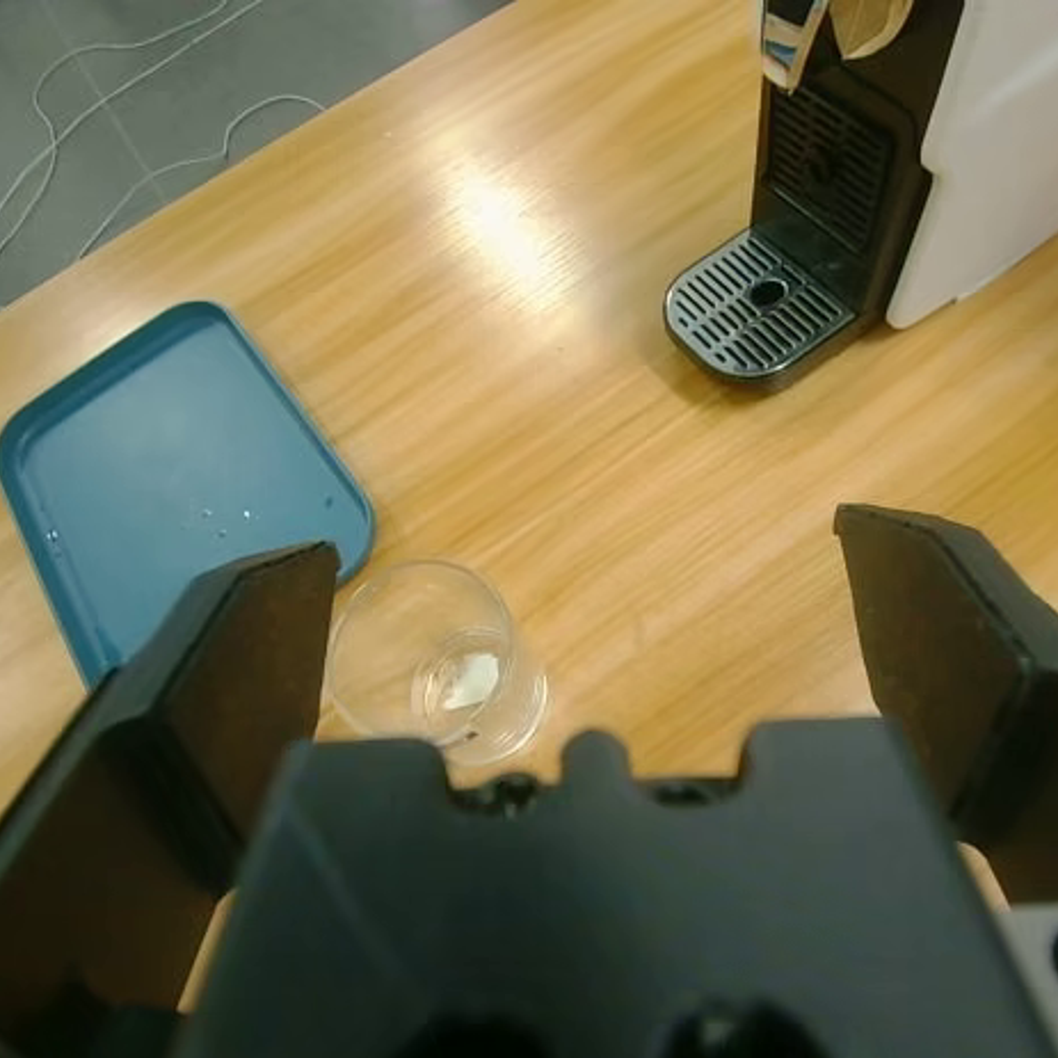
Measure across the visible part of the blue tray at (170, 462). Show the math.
True span ≈ 17.6 cm
Edge pixels: (26, 542), (310, 421)
Span in pixels = sqrt((310 - 26)^2 + (542 - 421)^2) = 309 px
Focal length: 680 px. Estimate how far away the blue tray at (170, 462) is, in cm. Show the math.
Distance = focal length * true span / span in pixels = 680 * 17.6 / 309 = 38.7 cm
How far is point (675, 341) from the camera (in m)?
0.360
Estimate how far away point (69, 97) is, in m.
1.883
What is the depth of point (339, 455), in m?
0.388
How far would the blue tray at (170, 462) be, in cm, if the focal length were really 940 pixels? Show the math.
Distance = focal length * true span / span in pixels = 940 * 17.6 / 309 = 53.5 cm
